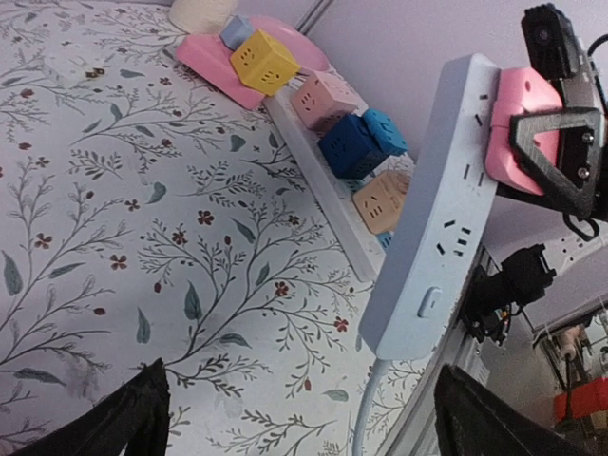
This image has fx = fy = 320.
1. Should a hand pushing the raised pale-blue plastic power strip seen at 442,218 toward the gripper rest on its right side, camera's view?
yes
2. If detections are sorted by top-left-origin y in ascending order, which comes first, the pink cube-shaped plug seen at 513,105 or the raised pale-blue plastic power strip seen at 442,218?
the pink cube-shaped plug
3. Rotate this image 180 degrees: would the raised pale-blue plastic power strip seen at 442,218 then appear higher than the pink cube-shaped plug seen at 513,105?
yes
4. From the camera's view, is it false that the raised pale-blue plastic power strip seen at 442,218 is to the right of the gripper?
no
